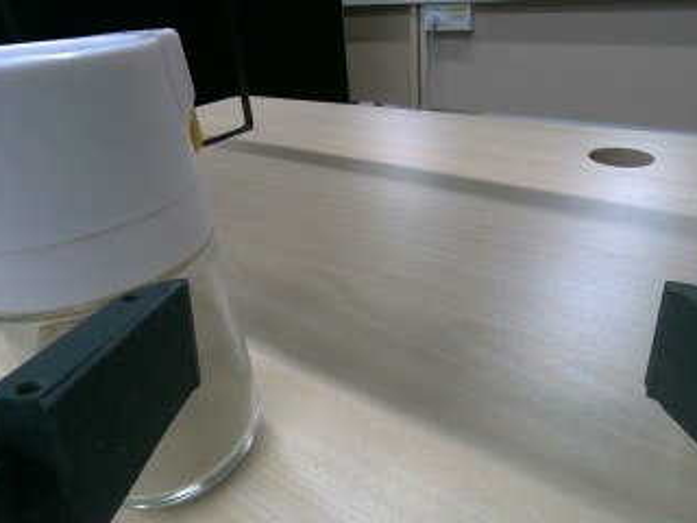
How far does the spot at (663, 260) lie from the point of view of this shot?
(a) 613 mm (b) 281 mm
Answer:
(b)
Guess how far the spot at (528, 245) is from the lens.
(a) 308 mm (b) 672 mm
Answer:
(a)
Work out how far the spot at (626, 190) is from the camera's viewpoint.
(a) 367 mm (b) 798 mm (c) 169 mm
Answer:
(a)
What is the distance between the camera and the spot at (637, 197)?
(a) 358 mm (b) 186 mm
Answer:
(a)
